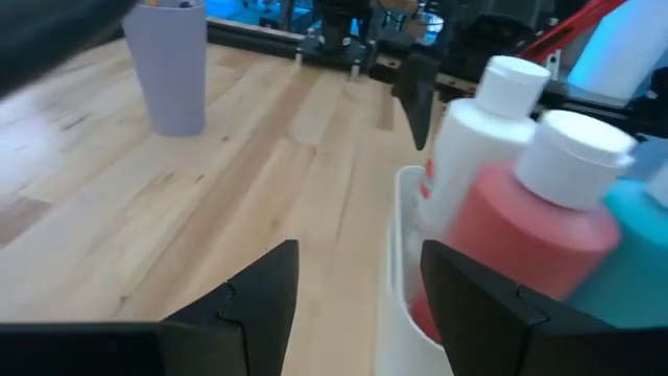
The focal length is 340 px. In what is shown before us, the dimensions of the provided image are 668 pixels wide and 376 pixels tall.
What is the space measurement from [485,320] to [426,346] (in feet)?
0.23

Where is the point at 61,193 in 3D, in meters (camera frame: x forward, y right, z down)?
(0.278, -0.229, 0.002)

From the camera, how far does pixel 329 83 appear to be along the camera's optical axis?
0.58m

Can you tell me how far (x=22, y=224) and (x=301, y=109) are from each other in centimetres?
32.5

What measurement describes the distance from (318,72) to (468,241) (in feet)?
1.77

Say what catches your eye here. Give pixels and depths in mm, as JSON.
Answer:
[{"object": "white bottle", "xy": [475, 136], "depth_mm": 164}, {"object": "purple cup", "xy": [167, 68], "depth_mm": 323}, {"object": "red bottle", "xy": [532, 240], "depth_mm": 108}]

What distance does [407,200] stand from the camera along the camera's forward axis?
22.9cm

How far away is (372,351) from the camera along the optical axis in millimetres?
213

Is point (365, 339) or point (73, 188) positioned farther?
point (73, 188)

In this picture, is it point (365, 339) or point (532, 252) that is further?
point (365, 339)

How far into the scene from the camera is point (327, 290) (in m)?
0.24

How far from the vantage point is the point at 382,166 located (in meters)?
0.39

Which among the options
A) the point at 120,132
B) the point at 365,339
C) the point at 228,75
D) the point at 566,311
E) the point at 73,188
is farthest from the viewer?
the point at 228,75

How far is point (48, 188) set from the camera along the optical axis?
28.1 centimetres

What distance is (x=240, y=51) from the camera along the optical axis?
635 millimetres

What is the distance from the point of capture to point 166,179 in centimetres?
31.5

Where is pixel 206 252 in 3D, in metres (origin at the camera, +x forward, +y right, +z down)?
(0.255, -0.098, 0.046)

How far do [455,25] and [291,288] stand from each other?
1.006ft
